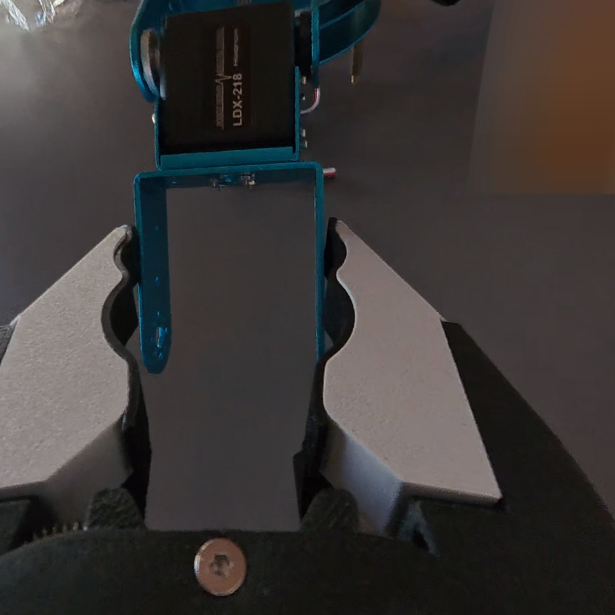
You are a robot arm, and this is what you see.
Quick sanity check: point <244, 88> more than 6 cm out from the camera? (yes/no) Yes.
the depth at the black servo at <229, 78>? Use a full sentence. In this image, the depth of the black servo at <229, 78> is roughly 11.6 cm.
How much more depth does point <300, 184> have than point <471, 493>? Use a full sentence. Compared with point <471, 493>, point <300, 184> is farther from the lens by 15.2 cm.
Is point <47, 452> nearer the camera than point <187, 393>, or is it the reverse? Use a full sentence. Out of point <47, 452> and point <187, 393>, closest to the camera is point <47, 452>.
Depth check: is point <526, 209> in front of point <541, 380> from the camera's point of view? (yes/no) No.
